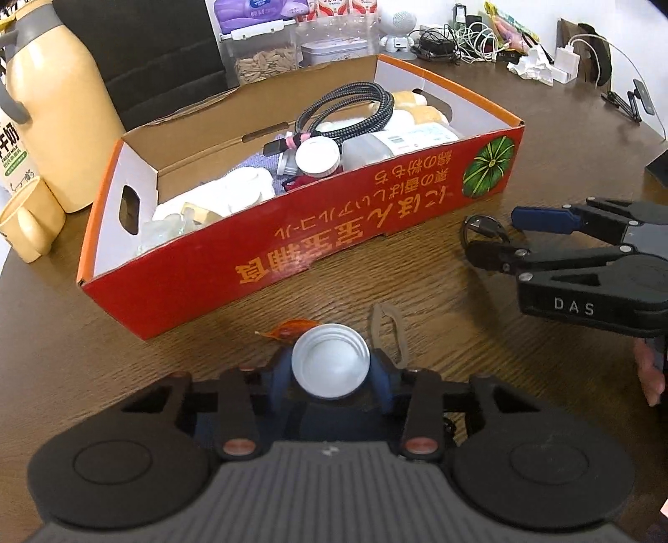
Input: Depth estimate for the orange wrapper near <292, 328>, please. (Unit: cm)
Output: 17.7 cm
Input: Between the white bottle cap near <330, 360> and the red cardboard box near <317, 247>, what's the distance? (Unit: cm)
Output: 7.6 cm
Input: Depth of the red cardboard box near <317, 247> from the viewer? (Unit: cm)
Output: 19.6 cm
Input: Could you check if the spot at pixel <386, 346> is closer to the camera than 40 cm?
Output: yes
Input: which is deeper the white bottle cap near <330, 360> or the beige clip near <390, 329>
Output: the beige clip
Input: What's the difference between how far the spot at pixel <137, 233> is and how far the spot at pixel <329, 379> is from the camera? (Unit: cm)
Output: 7.3 cm
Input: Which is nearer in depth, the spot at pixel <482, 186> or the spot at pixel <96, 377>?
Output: the spot at pixel <96, 377>
